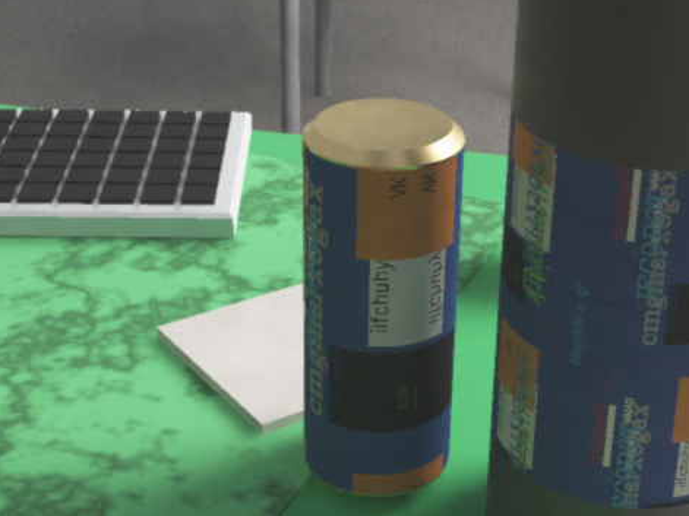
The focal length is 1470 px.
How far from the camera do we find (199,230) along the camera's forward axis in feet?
2.284

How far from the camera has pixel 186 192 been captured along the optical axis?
70.7 cm

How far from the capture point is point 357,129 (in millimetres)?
474

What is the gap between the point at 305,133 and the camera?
479 mm

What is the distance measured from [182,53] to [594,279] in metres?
2.432

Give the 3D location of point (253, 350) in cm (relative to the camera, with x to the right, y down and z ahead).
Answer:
(-3.7, 3.7, 60.2)

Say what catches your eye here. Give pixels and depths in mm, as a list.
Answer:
- can (379, 293): 478 mm

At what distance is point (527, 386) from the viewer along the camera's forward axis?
0.456 metres

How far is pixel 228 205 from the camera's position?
70.1 centimetres

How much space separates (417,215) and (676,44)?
114mm

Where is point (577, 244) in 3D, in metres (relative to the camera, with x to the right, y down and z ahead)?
(0.067, -0.004, 0.421)

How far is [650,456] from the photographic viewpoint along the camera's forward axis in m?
0.445

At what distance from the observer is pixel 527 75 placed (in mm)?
420
